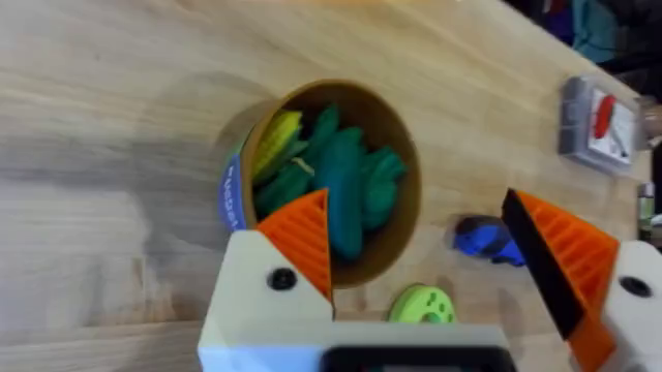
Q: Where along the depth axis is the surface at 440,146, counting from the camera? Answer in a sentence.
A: Measured from the camera, the surface at 440,146 is 44.3 cm away.
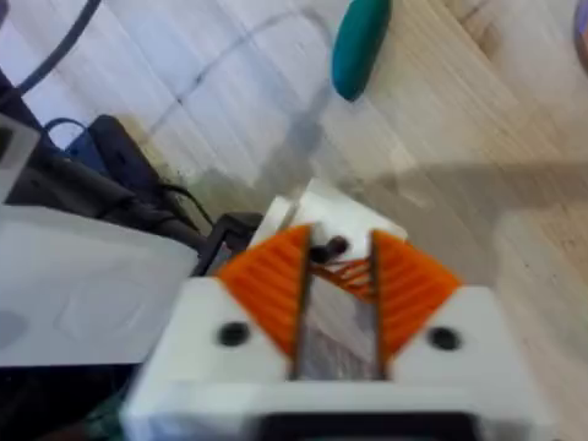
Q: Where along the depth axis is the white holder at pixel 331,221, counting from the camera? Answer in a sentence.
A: Measured from the camera, the white holder at pixel 331,221 is 21.1 cm away.
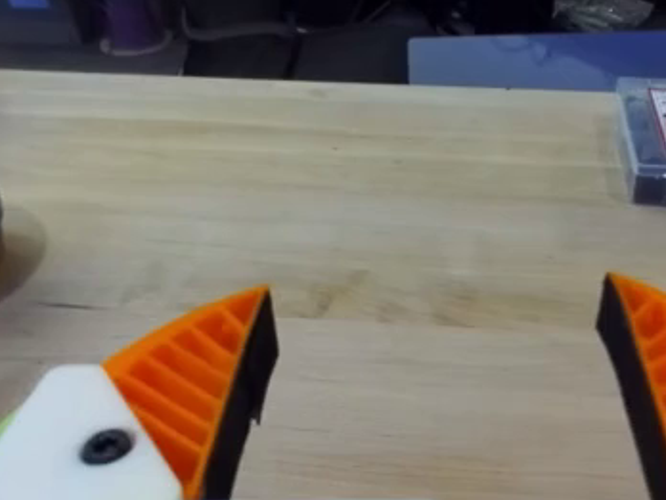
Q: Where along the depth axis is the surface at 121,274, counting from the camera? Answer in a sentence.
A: Measured from the camera, the surface at 121,274 is 45.9 cm away.
